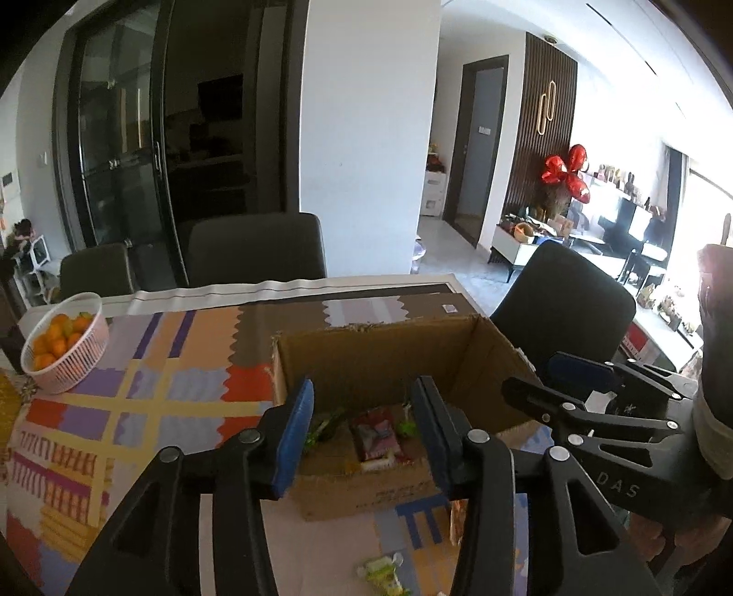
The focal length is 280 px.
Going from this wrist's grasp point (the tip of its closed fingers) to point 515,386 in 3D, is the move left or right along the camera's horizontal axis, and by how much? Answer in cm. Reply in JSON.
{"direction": "right", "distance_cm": 8.9}

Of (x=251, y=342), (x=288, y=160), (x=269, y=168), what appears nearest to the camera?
(x=251, y=342)

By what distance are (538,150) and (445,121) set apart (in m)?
1.596

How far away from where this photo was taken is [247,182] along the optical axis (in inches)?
53.44

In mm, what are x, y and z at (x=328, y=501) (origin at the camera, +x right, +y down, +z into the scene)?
(-27, 148, 182)

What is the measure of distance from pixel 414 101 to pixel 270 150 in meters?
0.731

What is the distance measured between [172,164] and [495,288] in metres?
3.779

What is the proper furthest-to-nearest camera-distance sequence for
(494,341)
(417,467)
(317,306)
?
1. (317,306)
2. (494,341)
3. (417,467)

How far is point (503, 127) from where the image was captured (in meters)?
1.911

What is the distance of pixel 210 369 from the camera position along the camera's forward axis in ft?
1.297

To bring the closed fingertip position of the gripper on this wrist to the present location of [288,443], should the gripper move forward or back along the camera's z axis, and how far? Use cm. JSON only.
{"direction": "back", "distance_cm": 5.7}

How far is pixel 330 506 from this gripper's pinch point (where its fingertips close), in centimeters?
14.7

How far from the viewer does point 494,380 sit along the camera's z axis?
0.289 meters

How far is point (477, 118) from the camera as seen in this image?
257.6cm

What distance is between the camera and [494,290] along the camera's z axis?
211.6cm

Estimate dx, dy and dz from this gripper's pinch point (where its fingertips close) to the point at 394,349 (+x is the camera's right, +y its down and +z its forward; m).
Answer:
(0.034, 0.006, 0.168)

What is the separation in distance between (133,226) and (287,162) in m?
1.043

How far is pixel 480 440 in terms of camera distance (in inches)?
2.79

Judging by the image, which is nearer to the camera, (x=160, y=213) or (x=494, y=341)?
(x=494, y=341)

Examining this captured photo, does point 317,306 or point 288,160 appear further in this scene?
point 288,160

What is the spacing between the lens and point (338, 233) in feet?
4.437

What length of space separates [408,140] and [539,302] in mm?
925

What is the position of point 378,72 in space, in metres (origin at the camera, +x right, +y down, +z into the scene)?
(0.065, -1.039, 0.893)

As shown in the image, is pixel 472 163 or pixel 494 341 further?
pixel 472 163

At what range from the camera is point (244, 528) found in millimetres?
41

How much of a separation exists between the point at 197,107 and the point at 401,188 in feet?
9.724

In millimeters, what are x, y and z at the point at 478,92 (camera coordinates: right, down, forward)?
(1346, -2570, 2350)
